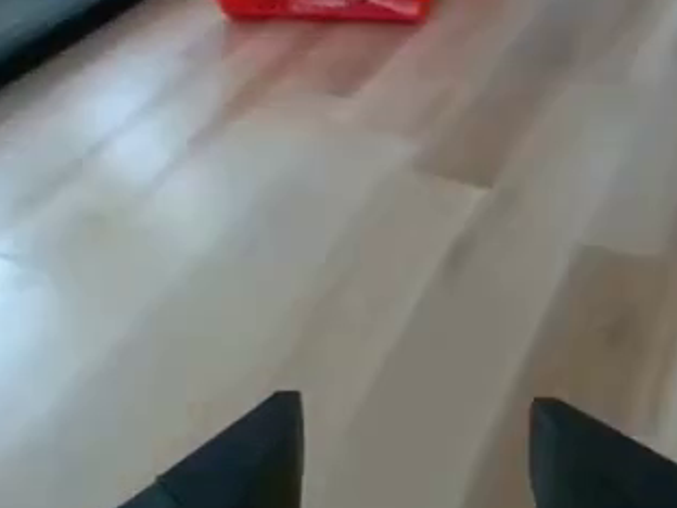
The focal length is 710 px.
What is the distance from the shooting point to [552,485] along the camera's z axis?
0.298 feet

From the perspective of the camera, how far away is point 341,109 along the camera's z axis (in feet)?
1.192

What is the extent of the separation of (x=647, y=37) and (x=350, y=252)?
240 millimetres

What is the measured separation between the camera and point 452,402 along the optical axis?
22.1 centimetres

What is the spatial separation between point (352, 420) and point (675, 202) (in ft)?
0.550

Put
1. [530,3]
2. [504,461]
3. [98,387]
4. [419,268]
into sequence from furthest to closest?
[530,3], [419,268], [98,387], [504,461]

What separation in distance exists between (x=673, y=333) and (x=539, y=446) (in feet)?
0.531

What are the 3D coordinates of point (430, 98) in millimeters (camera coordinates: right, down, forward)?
(47, -78, 364)

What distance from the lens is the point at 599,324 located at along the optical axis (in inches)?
9.44

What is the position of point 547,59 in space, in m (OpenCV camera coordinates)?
(0.114, -0.105, 0.388)

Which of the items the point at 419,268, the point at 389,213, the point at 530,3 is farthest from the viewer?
the point at 530,3

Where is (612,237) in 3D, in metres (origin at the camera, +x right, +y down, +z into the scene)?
(0.108, -0.006, 0.274)

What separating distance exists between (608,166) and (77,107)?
0.890 ft

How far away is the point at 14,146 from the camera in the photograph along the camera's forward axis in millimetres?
360

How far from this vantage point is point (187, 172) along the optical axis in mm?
331

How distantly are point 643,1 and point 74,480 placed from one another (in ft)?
1.356

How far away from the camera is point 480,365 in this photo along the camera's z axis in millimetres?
231

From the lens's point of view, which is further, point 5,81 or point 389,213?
point 5,81

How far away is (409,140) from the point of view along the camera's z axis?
33.6 centimetres

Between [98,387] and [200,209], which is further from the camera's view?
[200,209]

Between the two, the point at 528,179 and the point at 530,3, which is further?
the point at 530,3

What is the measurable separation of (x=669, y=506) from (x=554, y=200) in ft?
0.781

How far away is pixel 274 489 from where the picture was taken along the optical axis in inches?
3.15
